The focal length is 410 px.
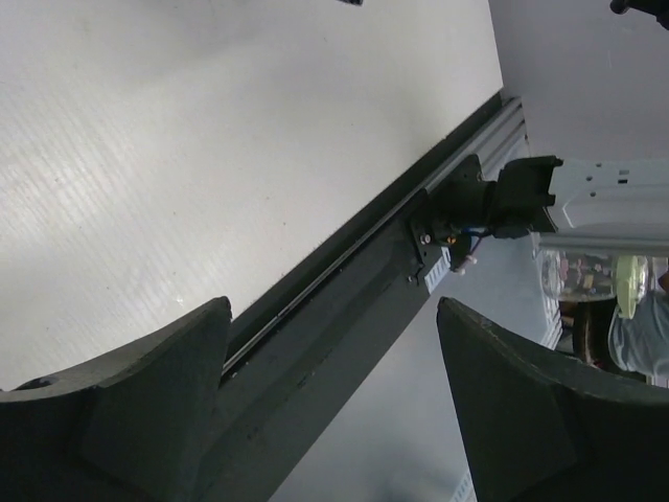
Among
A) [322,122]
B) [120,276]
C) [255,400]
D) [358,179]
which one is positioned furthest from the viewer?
[358,179]

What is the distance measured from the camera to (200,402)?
11.6cm

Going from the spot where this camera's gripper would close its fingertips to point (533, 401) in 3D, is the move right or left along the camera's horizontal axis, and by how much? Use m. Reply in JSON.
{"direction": "right", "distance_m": 0.039}

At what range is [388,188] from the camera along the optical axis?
0.479 meters

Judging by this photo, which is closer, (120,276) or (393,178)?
(120,276)

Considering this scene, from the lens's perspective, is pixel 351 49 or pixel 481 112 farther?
pixel 481 112

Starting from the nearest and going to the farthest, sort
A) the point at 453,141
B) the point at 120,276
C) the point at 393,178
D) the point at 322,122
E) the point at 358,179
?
1. the point at 120,276
2. the point at 322,122
3. the point at 358,179
4. the point at 393,178
5. the point at 453,141

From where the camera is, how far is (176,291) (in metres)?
0.305

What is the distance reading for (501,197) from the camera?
47.2 centimetres

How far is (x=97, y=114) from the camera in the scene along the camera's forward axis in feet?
0.848

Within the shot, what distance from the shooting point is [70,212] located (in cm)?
25.2

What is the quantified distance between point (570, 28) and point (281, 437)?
703 millimetres

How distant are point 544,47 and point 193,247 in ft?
2.137

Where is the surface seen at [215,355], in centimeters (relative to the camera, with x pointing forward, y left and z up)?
(13.0, 3.9, -3.1)

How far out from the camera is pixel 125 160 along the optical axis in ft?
0.893

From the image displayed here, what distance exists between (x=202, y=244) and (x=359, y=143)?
0.206m

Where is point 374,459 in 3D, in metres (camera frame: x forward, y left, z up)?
(0.494, -0.045, -0.244)

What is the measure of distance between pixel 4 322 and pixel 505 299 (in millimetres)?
710

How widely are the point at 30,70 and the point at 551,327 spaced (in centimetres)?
102.5

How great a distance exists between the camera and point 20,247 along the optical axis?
23.5 centimetres

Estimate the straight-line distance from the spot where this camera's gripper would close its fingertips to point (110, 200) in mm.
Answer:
196

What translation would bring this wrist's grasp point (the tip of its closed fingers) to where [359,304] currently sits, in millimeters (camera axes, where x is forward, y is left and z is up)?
(301, -25, -34)

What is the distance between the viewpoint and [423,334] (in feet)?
1.811

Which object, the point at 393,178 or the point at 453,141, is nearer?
the point at 393,178

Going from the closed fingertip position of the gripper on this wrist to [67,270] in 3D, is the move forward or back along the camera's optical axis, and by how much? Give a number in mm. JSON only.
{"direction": "forward", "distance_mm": 103}

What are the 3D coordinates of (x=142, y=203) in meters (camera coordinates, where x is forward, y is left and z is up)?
(0.282, 0.135, 0.037)
